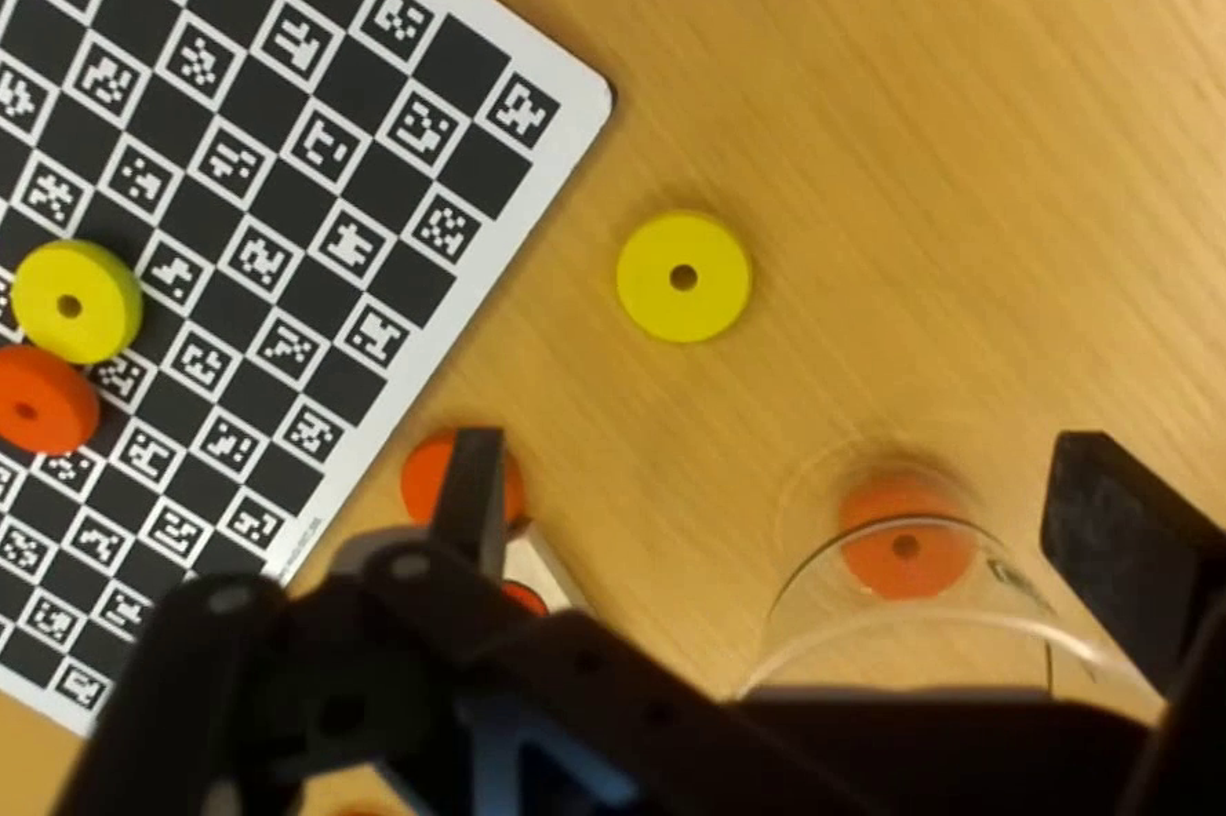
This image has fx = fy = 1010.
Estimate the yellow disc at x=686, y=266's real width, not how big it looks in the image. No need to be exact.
4cm.
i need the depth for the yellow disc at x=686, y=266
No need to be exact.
28cm.
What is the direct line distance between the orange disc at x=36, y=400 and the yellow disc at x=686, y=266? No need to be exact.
19cm.
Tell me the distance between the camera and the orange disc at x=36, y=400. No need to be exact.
30cm.
